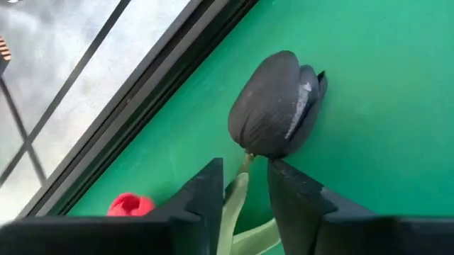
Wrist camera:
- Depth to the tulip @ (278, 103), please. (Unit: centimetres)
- Maybe 9.2 centimetres.
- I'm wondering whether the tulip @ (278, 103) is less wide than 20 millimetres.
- no
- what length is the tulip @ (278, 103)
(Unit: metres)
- Roughly 0.061 metres at its longest.
